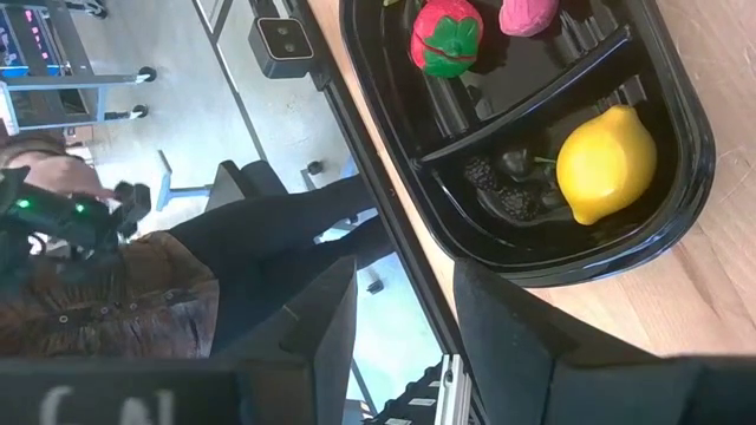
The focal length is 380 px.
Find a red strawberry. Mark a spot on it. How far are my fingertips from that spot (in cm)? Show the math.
Where the fingertips would meet: at (414, 277), depth ≈ 10.9 cm
Red strawberry: at (447, 31), depth ≈ 21.9 cm
Ahead = object depth - fingertip depth = 21.9 - 10.9 = 11.0 cm
Right of the fingertips ≈ 3.0 cm
Down from the fingertips ≈ -12.3 cm
Straight-line distance = √(ahead² + right² + down²) = √(11.0² + 3.0² + (-12.3)²) = 16.8 cm
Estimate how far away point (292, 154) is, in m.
1.96
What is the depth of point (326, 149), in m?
1.75
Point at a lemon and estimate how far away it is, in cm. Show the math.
Pixel: (607, 154)
Edge pixels: (586, 123), (627, 205)
Size in pixels = √((627 - 586)² + (205 - 123)²) = 92 px
True size ≈ 4.4 cm
Distance from the camera = focal length · true size / size in pixels = 380 · 4.4 / 92 = 18.2 cm
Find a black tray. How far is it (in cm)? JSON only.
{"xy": [610, 69], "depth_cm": 17.7}
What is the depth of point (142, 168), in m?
3.86
